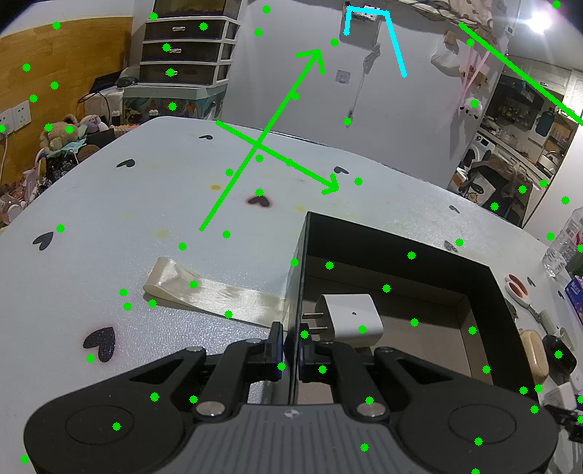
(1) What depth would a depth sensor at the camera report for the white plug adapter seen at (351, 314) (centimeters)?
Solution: Approx. 19.6 cm.
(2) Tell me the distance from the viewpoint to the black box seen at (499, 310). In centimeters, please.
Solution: Approx. 19.4 cm.
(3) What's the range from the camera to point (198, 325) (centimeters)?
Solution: Approx. 19.5 cm.
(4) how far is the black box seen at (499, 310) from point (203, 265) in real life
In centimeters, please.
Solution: Approx. 27.9 cm.
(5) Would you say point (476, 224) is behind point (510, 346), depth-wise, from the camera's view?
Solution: Yes.
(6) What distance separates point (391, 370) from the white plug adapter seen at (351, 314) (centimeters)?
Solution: Approx. 12.1 cm.
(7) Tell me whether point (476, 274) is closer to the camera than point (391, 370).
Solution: No.
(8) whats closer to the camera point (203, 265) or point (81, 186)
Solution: Point (203, 265).
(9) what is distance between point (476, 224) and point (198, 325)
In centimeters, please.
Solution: Approx. 55.1 cm.
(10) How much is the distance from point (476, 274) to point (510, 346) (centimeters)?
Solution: Approx. 8.8 cm.
